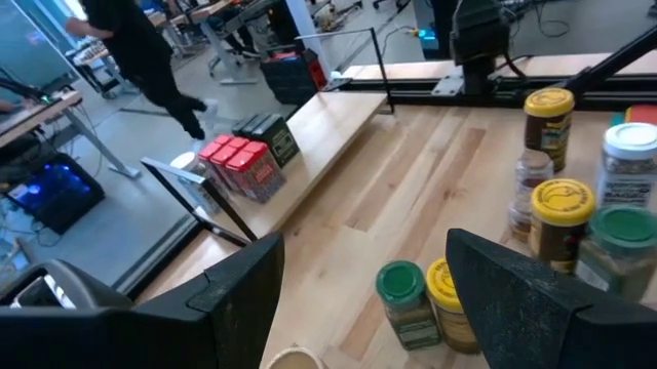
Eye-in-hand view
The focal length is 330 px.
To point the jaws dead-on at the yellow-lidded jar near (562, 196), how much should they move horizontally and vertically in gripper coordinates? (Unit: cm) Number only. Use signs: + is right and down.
[19.9, 5.4]
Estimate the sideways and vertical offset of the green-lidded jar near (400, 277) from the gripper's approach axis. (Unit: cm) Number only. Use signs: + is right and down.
[5.3, 12.4]
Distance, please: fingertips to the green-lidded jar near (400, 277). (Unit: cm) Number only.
20.8
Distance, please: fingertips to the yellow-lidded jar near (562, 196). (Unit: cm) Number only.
27.5
